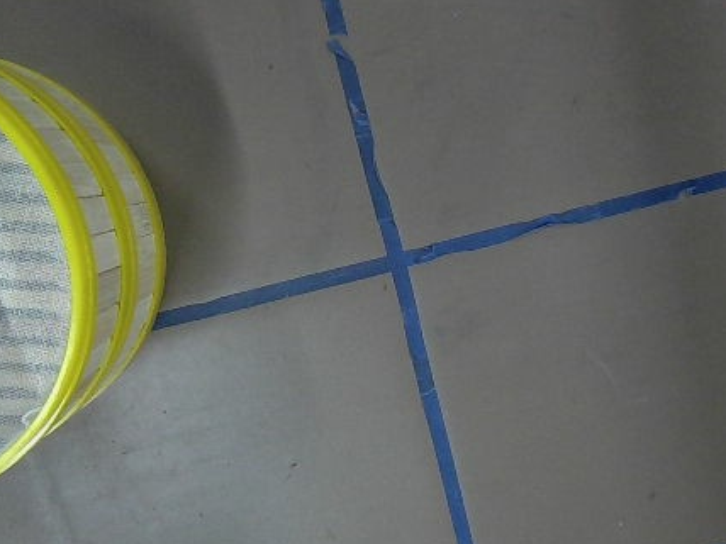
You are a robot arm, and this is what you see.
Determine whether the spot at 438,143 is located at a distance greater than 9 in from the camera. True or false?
True
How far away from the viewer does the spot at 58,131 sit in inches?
14.9 in
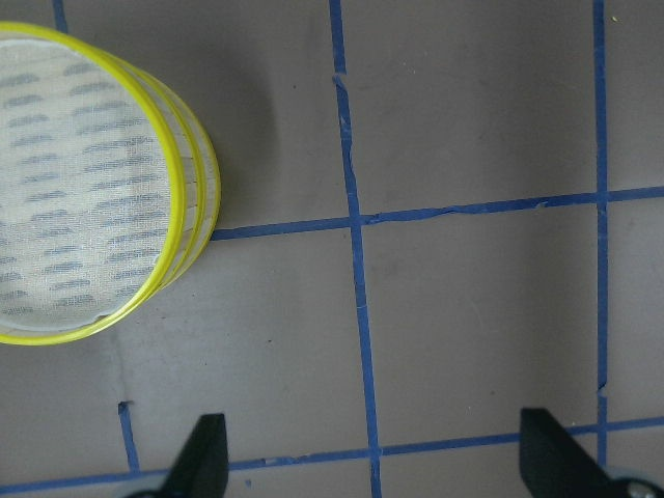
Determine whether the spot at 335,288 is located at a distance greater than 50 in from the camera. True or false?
False
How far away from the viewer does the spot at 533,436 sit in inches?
5.3 in
